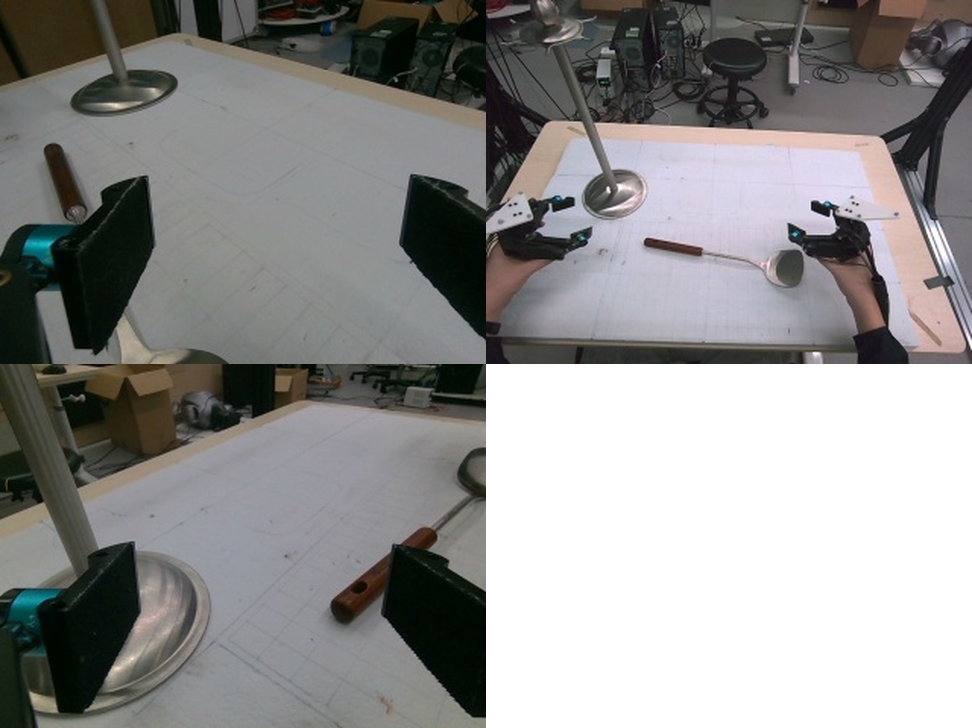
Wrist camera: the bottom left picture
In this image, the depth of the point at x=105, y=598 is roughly 8 centimeters.
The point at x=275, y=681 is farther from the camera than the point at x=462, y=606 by 12 centimeters.
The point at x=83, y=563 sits 20 centimeters from the camera.
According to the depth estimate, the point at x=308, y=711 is 18 centimeters from the camera.
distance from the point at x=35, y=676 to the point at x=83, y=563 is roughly 7 centimeters
